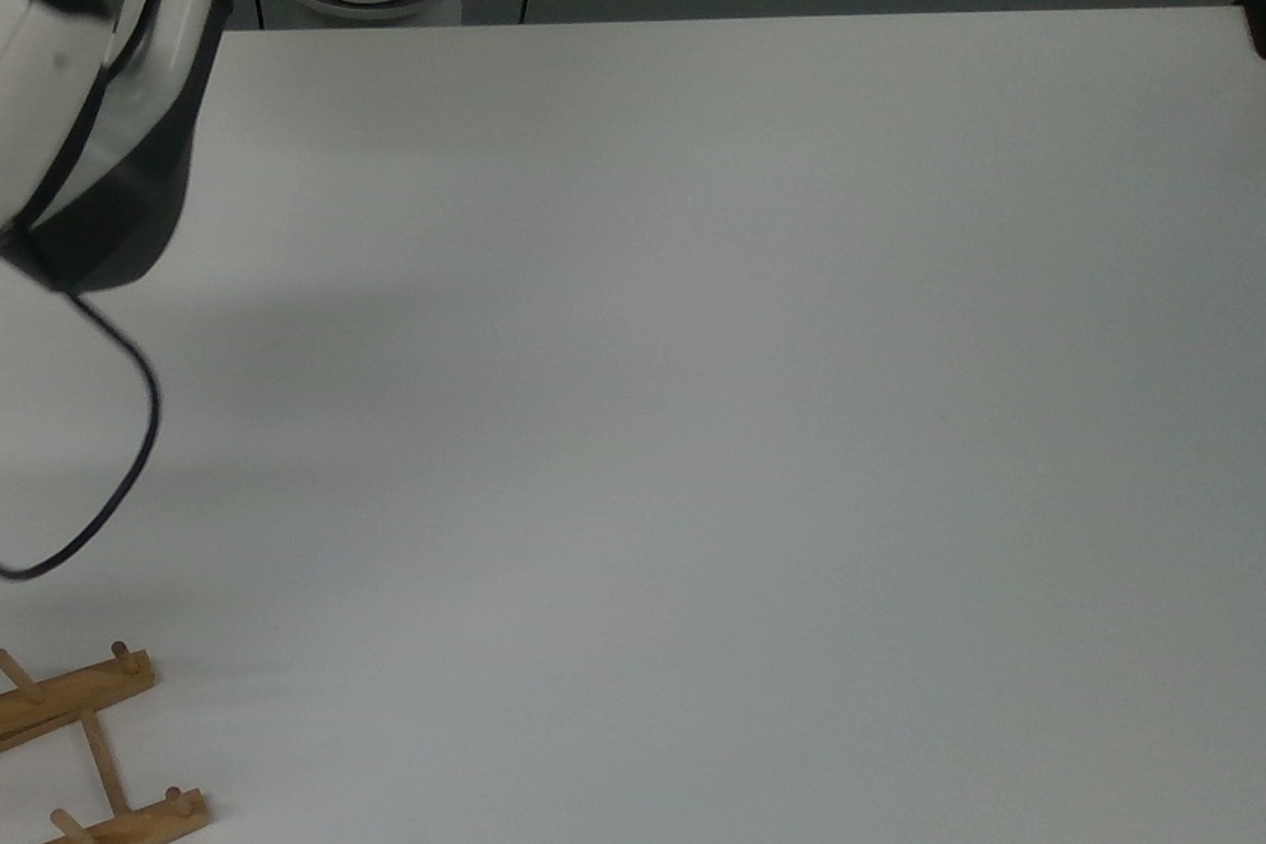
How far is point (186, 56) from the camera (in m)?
0.623
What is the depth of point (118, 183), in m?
0.593
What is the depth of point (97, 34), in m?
0.499
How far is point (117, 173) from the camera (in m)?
0.592
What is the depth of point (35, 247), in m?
0.606
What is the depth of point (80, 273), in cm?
61.7
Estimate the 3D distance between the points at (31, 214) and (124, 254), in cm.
4.4
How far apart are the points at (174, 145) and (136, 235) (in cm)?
4.4
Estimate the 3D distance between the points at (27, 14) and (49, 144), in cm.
5.0
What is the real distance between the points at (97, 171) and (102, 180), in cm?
0.4
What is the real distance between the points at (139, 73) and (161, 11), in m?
0.034
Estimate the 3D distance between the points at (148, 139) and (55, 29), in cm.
11.8
